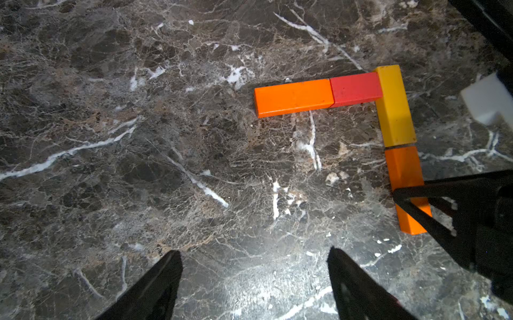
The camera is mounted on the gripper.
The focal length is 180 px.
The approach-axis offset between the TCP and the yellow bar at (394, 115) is 14.4 centimetres.
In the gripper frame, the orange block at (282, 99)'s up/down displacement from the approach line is 5.0 centimetres up.
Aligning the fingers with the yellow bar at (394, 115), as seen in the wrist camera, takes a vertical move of 3.3 centimetres up.
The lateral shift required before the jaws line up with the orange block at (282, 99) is 3.4 centimetres right.
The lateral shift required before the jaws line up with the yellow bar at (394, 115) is 16.6 centimetres right.
